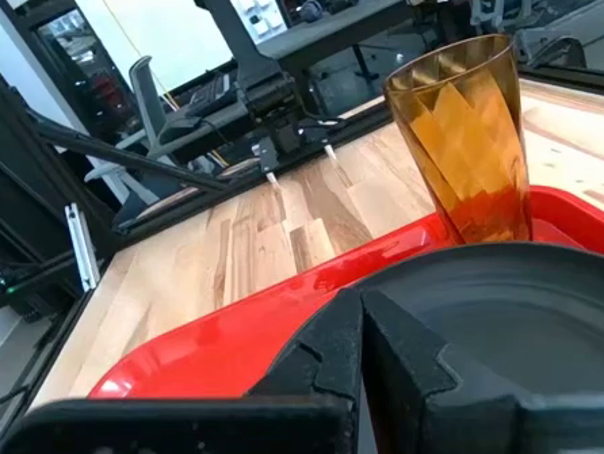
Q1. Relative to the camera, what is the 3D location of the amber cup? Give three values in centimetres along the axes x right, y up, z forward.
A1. (9.6, 5.9, 29.7)

